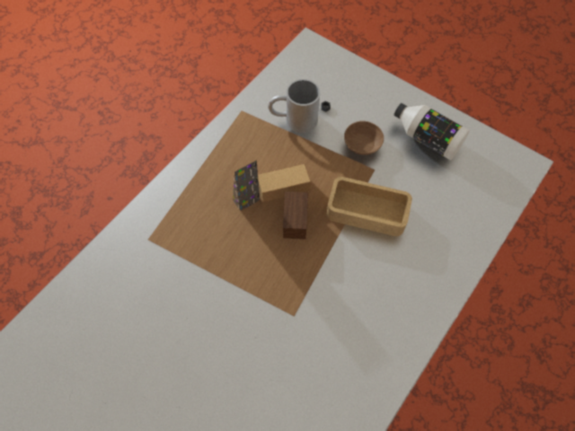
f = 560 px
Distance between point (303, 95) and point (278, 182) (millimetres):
211
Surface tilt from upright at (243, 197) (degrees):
0
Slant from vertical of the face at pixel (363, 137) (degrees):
88
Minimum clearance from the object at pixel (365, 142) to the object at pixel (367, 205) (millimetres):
72
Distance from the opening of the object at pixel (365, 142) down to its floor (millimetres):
21
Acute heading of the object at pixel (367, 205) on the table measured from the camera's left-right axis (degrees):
15
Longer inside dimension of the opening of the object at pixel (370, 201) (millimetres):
134
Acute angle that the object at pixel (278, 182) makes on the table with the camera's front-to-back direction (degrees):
74
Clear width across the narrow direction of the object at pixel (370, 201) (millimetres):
62
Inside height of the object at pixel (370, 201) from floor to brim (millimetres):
32
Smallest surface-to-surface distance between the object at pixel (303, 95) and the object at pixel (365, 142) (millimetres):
63
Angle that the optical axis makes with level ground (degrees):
62
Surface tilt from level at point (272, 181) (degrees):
0
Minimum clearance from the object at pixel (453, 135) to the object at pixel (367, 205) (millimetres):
124
